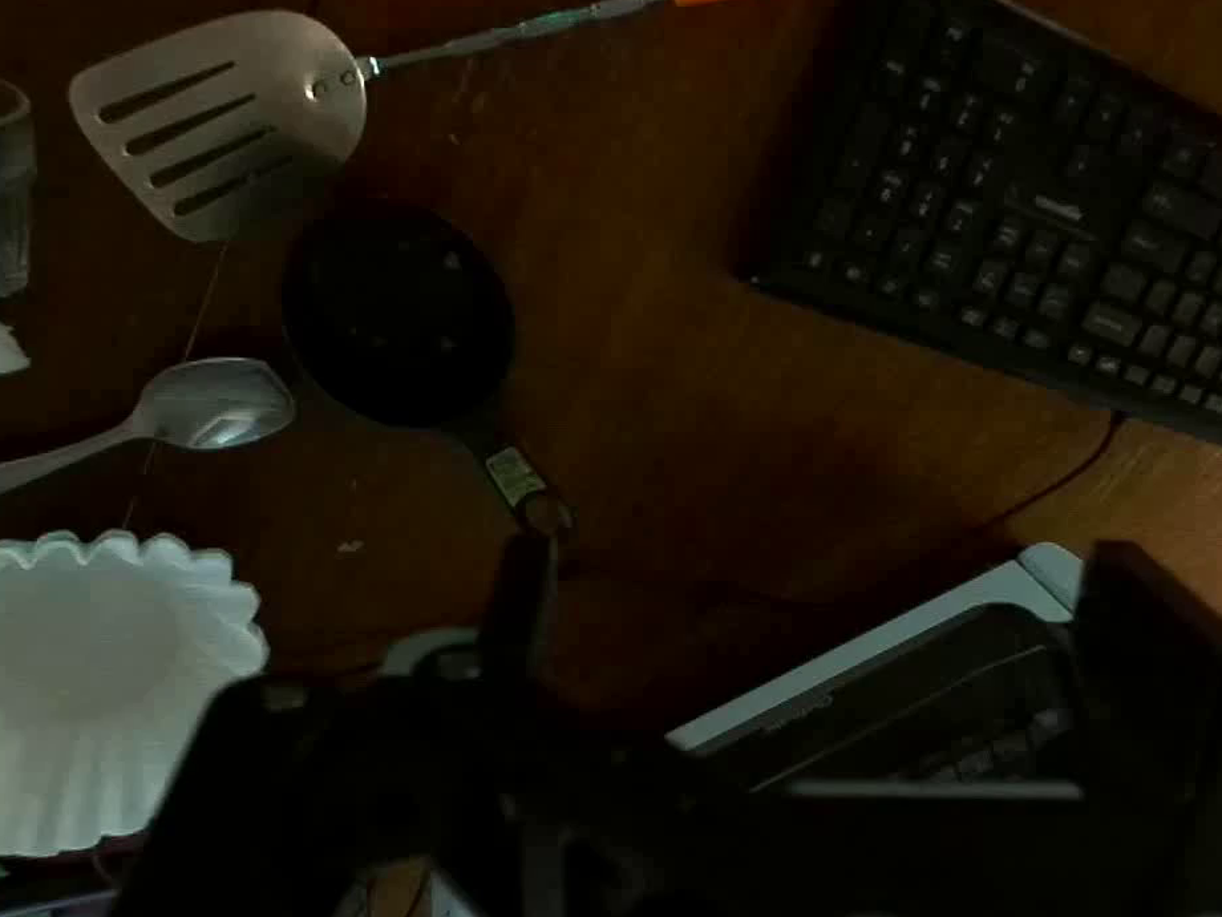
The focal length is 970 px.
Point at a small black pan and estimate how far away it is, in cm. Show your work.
Pixel: (400, 319)
Endpoints: (405, 427), (501, 283)
Apparent size = √((501 - 405)² + (427 - 283)²) = 173 px
Real size ≈ 6.9 cm
Distance = focal length · real size / apparent size = 970 · 6.9 / 173 = 38.7 cm
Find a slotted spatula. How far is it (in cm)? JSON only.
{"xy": [223, 113], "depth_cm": 33.7}
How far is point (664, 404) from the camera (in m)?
0.440
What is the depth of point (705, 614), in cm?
50.5
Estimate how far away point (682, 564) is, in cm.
48.6
